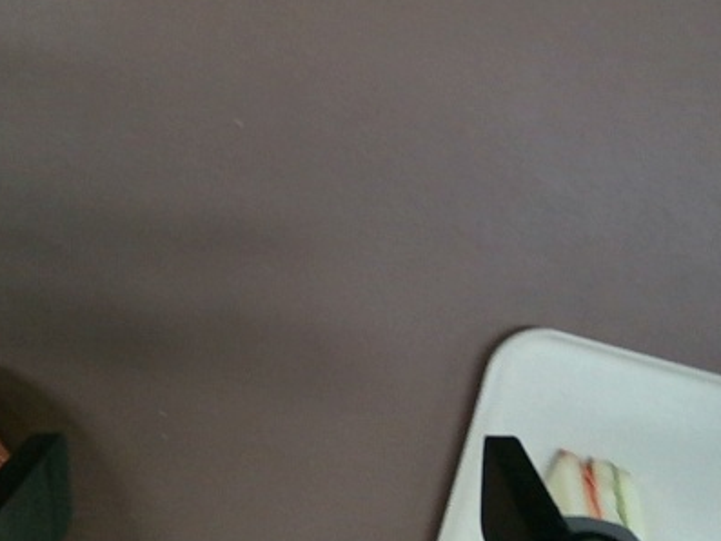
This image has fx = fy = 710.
depth of the point at [229, 249]	0.424 m
depth at the point at [227, 39]	0.410 m
distance from the point at [289, 367] to the point at [591, 329]	0.184 m
the point at [289, 367] depth estimate	0.433 m
the point at [0, 220] camera distance	0.417 m
the point at [405, 436] depth	0.439 m
the point at [676, 260] distance from lens	0.433 m
true distance the point at [0, 220] to the point at [227, 39]	0.176 m
